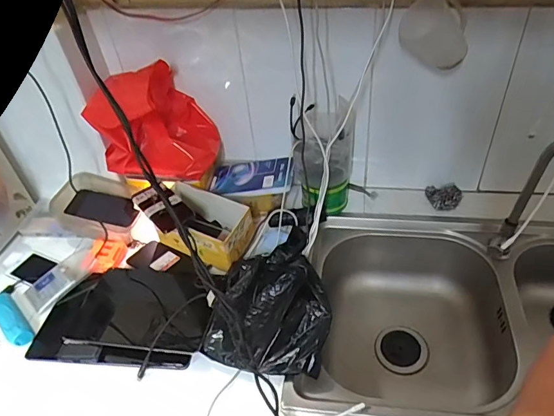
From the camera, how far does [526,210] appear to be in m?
0.803

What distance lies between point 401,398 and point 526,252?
14.54 inches

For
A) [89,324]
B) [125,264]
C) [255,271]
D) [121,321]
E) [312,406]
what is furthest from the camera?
[121,321]

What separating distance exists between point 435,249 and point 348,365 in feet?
0.948

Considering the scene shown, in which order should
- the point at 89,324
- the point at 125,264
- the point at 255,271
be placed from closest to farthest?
the point at 255,271
the point at 125,264
the point at 89,324

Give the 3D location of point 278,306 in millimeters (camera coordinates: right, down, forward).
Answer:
(4, 162, 716)

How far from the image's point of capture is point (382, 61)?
829 millimetres

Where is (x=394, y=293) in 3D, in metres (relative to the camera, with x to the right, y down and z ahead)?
(0.254, 0.185, 0.916)

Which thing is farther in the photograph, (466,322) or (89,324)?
(89,324)

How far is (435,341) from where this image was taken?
84.7 centimetres

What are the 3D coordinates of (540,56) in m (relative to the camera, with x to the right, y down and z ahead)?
(0.445, -0.256, 0.704)

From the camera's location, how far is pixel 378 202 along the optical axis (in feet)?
2.998

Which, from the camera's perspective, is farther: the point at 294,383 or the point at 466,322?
the point at 466,322

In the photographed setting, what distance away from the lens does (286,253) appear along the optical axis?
71.4cm

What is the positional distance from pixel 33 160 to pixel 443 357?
901mm

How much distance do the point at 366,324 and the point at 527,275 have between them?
33.9 cm

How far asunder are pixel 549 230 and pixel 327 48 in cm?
54.0

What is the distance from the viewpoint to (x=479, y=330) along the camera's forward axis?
83.6 cm

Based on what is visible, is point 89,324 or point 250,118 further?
point 89,324

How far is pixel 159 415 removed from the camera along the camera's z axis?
0.649 meters

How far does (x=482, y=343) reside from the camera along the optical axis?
0.820 meters

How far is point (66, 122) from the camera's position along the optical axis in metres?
0.812

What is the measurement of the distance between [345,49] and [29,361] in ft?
2.394
